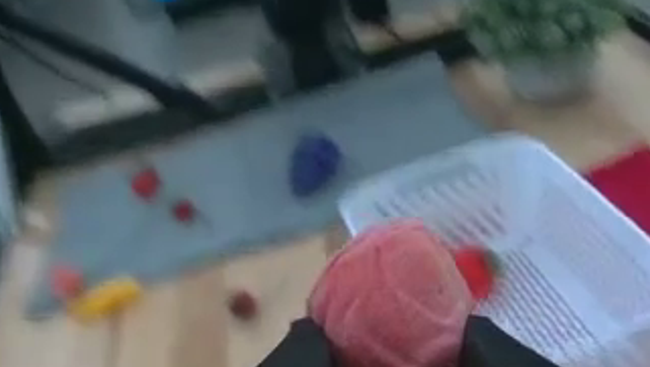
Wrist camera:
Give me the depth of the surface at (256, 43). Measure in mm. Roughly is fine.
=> 992 mm
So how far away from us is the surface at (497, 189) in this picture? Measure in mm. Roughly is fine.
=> 492 mm
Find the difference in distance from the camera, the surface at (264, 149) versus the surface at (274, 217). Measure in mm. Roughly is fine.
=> 107 mm
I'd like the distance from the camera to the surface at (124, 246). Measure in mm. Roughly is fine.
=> 624 mm
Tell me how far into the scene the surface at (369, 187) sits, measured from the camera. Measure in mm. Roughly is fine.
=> 467 mm
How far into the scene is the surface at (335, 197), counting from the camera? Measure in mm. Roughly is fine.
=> 612 mm
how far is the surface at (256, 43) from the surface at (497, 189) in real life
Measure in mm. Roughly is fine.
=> 590 mm
